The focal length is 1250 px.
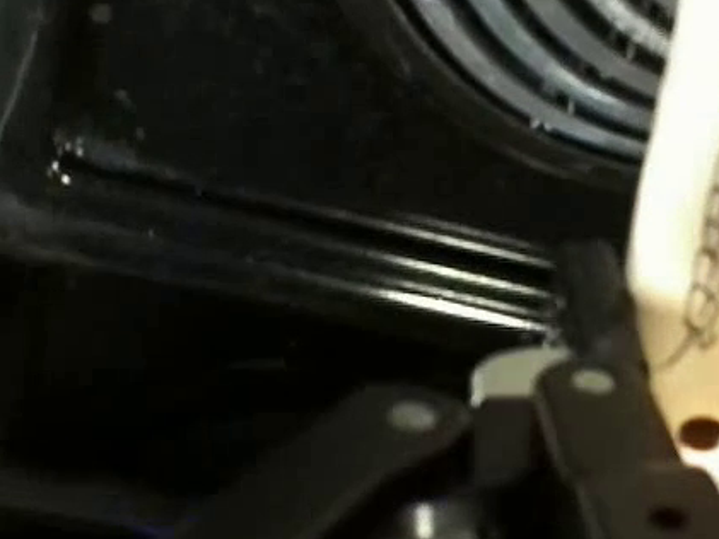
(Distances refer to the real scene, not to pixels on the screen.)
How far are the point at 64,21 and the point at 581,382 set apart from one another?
0.211m

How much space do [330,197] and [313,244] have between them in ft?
0.051

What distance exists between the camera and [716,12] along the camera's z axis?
5.63 inches

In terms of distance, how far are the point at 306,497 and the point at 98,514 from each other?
0.238 metres

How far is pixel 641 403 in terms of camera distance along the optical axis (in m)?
0.122

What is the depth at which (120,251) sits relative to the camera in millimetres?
356

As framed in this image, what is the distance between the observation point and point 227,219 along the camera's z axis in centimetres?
35.8

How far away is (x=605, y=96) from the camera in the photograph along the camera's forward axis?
297mm

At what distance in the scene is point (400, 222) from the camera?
1.193 ft

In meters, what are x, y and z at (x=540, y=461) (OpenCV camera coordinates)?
(0.018, 0.019, 0.121)

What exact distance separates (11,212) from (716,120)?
0.244 meters

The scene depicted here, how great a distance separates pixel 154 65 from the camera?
32.0cm

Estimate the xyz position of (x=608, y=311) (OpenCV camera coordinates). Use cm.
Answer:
(2.9, 0.5, 14.4)

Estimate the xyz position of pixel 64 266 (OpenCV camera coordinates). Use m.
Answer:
(-0.081, -0.001, 0.356)

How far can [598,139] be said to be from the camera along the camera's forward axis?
0.312m

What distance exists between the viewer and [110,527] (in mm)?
333

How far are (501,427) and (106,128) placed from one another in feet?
0.769

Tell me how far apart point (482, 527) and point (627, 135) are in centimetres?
20.8

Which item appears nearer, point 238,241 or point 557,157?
point 557,157
